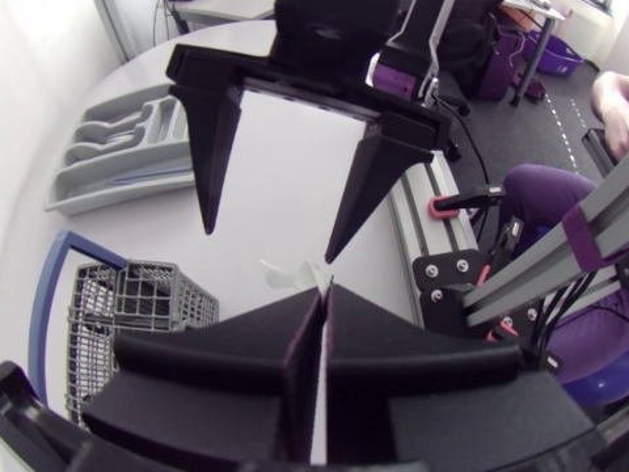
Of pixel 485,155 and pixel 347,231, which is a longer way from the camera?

Farther: pixel 485,155

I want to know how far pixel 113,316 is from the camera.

I'd say 235 mm.

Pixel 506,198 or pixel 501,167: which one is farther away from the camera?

Looks like pixel 501,167.

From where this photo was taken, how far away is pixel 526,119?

It's roughly 1464 mm from the lens.

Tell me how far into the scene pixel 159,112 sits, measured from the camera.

Depth: 485 mm.

